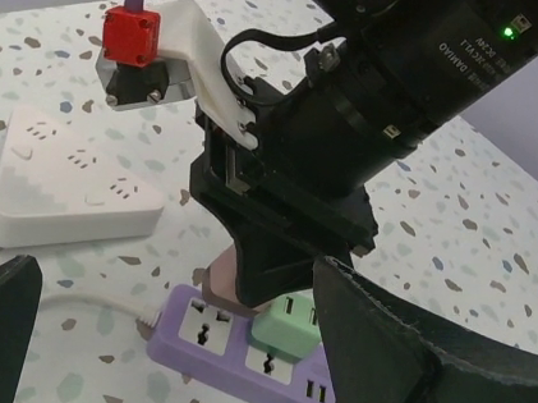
- Would moving the green plug a bit to the right, as the camera sees it, bring it sideways closer to the white power strip? Format: JSON
- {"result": "no"}
- Sliding the white power strip toward the green plug? Push it left or right, as the camera sees it? Format: JSON
- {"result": "right"}
- Sorting the green plug and the white power strip by pixel row counted from the top, largest first, which ends up first in the list: the green plug or the white power strip? Format: JSON
- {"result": "the green plug"}
